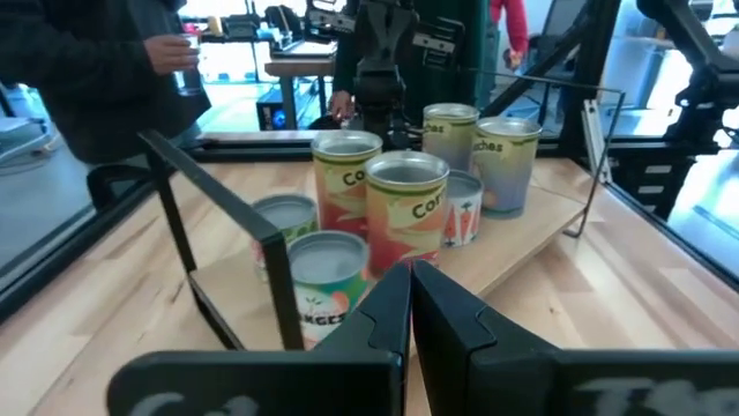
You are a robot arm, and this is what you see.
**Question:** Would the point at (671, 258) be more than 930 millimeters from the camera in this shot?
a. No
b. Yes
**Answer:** a.

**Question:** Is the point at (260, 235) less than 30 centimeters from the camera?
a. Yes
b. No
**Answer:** a.

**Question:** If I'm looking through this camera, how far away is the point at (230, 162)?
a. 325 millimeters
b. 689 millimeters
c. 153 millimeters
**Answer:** b.

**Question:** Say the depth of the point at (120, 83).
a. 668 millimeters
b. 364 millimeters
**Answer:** a.

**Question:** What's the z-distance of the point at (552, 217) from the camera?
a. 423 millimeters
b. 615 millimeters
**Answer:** a.

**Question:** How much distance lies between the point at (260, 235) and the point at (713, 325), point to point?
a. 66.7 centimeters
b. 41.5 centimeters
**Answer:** b.

